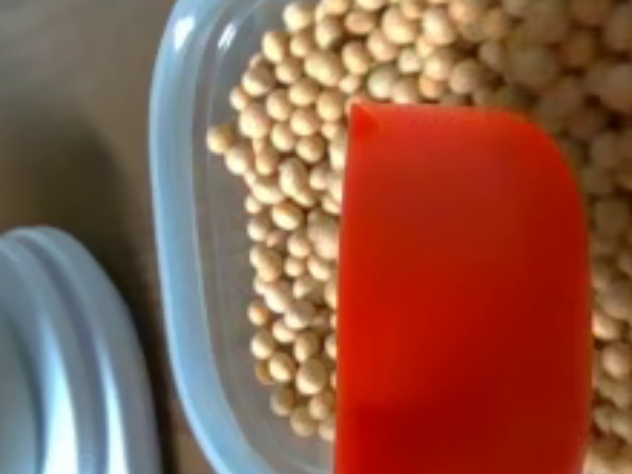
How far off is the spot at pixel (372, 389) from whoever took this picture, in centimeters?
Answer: 10.4 cm
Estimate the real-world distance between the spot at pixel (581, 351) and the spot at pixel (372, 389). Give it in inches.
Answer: 1.1 in
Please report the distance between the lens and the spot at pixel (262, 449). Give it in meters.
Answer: 0.192 m
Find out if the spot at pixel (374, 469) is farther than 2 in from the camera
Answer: yes
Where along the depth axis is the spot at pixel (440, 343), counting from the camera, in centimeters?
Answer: 10.6 cm
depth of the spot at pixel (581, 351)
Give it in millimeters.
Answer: 113 mm
